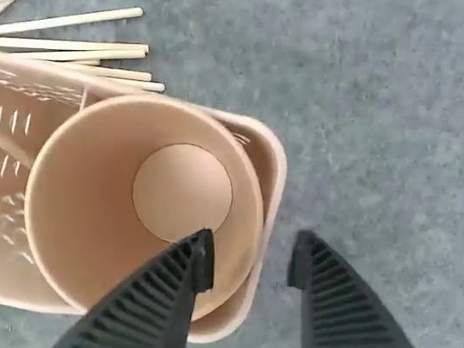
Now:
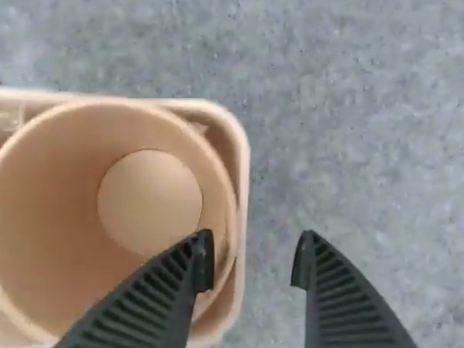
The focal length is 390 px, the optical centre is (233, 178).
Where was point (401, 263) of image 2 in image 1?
out of view
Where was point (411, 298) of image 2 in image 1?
out of view
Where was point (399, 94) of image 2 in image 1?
out of view
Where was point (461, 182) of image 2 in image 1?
out of view
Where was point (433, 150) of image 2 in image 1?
out of view
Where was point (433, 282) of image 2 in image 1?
out of view
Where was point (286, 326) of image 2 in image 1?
out of view
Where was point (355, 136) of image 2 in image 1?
out of view
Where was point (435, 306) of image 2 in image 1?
out of view
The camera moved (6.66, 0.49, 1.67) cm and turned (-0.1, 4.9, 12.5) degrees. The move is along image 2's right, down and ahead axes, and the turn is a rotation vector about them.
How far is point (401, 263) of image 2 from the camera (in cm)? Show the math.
Match in image 1: out of view, so can't triangulate
Estimated depth ≈ 30.4 cm
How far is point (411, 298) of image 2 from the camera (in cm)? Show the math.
Match in image 1: out of view, so can't triangulate
Estimated depth ≈ 30.6 cm
